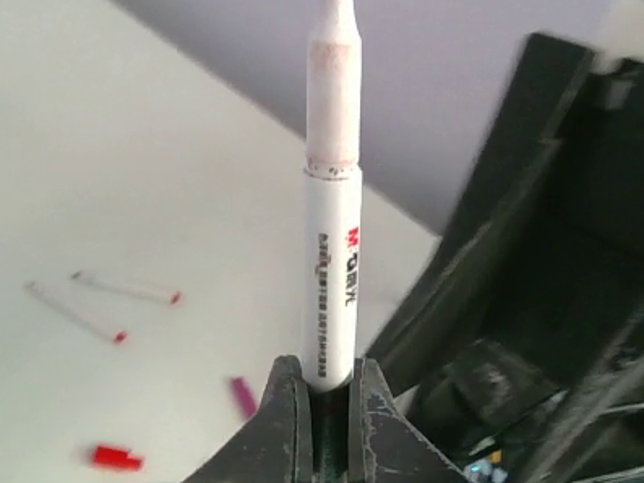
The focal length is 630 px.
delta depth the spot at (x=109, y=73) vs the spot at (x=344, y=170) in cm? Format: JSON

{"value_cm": 60.0}

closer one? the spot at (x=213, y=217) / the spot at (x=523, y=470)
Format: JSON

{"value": "spot at (x=523, y=470)"}

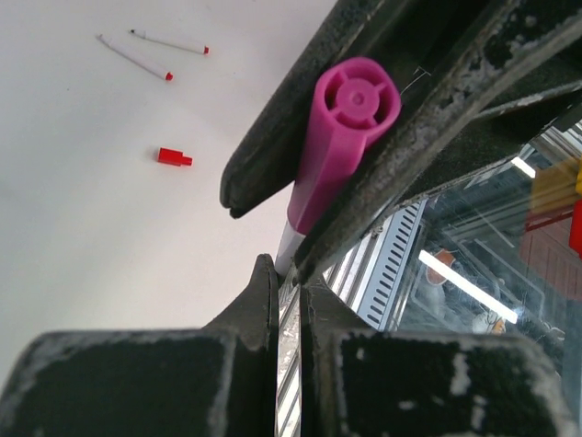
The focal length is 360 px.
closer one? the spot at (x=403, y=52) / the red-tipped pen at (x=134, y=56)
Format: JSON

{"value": "spot at (x=403, y=52)"}

